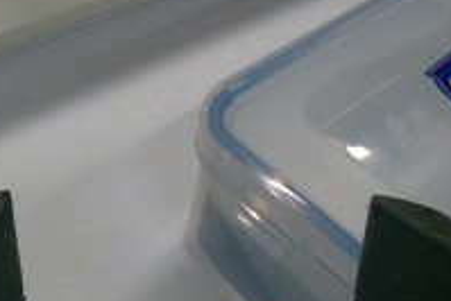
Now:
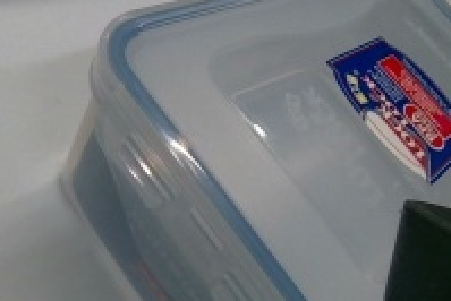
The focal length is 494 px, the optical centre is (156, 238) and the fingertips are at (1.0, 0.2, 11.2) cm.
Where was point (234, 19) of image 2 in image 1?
[320, 58]
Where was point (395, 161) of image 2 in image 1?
out of view
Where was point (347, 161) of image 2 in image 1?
out of view
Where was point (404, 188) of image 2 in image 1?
out of view
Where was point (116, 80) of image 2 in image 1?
[221, 149]
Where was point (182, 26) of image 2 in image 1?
[272, 80]
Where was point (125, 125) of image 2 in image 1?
[238, 188]
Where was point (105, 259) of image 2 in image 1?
out of view
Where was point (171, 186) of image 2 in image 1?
[290, 234]
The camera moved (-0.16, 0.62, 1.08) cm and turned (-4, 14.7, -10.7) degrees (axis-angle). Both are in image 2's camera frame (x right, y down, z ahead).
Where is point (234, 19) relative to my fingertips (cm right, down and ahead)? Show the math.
Match in image 1: (320, 58)
Lens distortion: small
Without the rotation = (320, 58) rotated by (4, -14.7, 10.7) degrees = (223, 51)
Shift in y = 51 - 19 = 32 px
Pixels from centre = 51 - 238 = -187 px
Depth = (focal length * move down - pixels from centre * move ahead) / shift = (494 * 0.62 - (-187) * 1.08) / 32 = (306.28 - (-201.96)) / 32 = 508.24 / 32 = 15.9 cm
Right of the camera = (x - centre x) * depth / focal length = (234 - 156) * 15.9 / 494 = 2.5 cm
Down from the camera = (y - centre y) * depth / focal length = (19 - 238) * 15.9 / 494 = -7.0 cm
Offset = (right, down, depth) - fingertips = (2.5, -7.0, 15.9) - (1.0, 0.2, 11.2) = (1.5, -7.2, 4.7) cm
Is that point where the fingertips would close? no
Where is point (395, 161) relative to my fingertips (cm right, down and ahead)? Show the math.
Match in image 1: out of view, so can't triangulate
Estimated depth ~ 15.5 cm
Right of the camera = (x - centre x) * depth / focal length = (395 - 156) * 15.5 / 494 = 7.5 cm
Down from the camera = (y - centre y) * depth / focal length = (161 - 238) * 15.5 / 494 = -2.4 cm
Offset = (right, down, depth) - fingertips = (7.5, -2.4, 15.5) - (1.0, 0.2, 11.2) = (6.5, -2.6, 4.3) cm
Is that point where the fingertips would close? no
